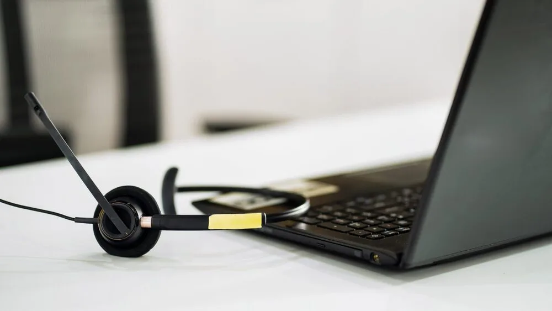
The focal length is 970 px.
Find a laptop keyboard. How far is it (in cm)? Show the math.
Pixel: (368, 214)
Opposite edges: (296, 220), (415, 209)
Span in pixels = √((415 - 296)² + (220 - 209)²) = 120 px
Actual span ≈ 11.0 cm
Depth = focal length × actual span / span in pixels = 970 × 11.0 / 120 = 88.9 cm
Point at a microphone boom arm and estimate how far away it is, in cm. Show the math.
Pixel: (75, 163)
Opposite edges: (27, 93), (125, 235)
Span in pixels = √((125 - 27)² + (235 - 93)²) = 173 px
Actual span ≈ 14.6 cm
Depth = focal length × actual span / span in pixels = 970 × 14.6 / 173 = 81.9 cm
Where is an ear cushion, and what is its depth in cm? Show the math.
Pixel: (144, 234)
Opposite edges: (126, 257), (134, 186)
Span in pixels = √((134 - 126)² + (257 - 186)²) = 71 px
Actual span ≈ 6.1 cm
Depth = focal length × actual span / span in pixels = 970 × 6.1 / 71 = 83.3 cm
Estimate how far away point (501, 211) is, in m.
0.773
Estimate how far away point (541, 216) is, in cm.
82.1
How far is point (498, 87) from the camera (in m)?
0.709
